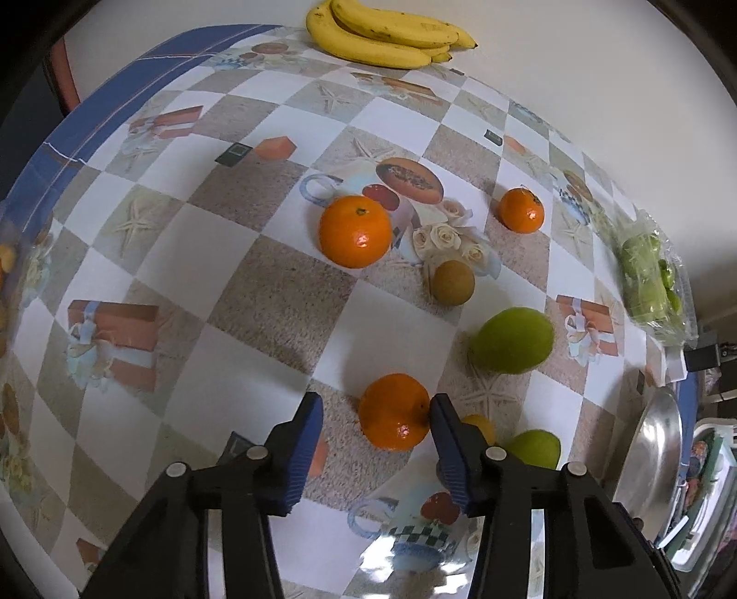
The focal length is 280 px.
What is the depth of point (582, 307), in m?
0.197
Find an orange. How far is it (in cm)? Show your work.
Pixel: (394, 413)
Edges: (392, 451), (394, 372)
Apparent size = √((394 - 392)² + (451 - 372)²) = 79 px
Physical size ≈ 3.6 cm
Distance = focal length · physical size / apparent size = 280 · 3.6 / 79 = 12.8 cm
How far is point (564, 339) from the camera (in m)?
0.184
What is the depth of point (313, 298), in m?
0.152
